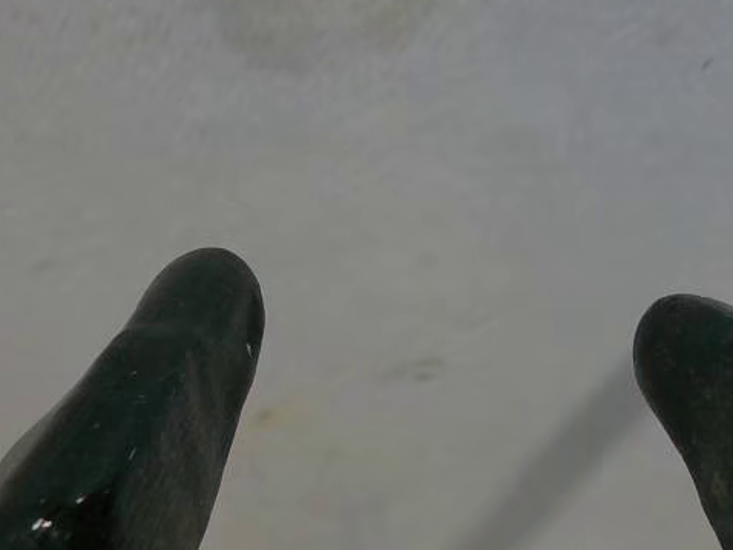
**Question:** Measure the straight-line distance from the surface at (x=279, y=66) to the surface at (x=376, y=63). I need it in cm. Tell me briefly.
**Answer:** Around 3.1 cm, point to point.

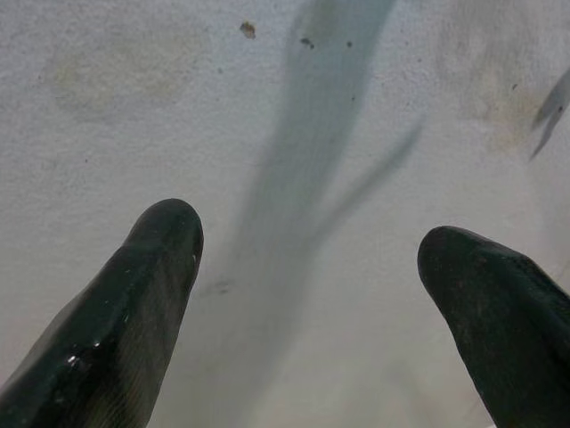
**Question:** Measure the straight-line distance from the surface at (x=222, y=181) to the surface at (x=504, y=45). I need it in cm. Tell me briefly.
**Answer:** Around 21.1 cm, point to point.

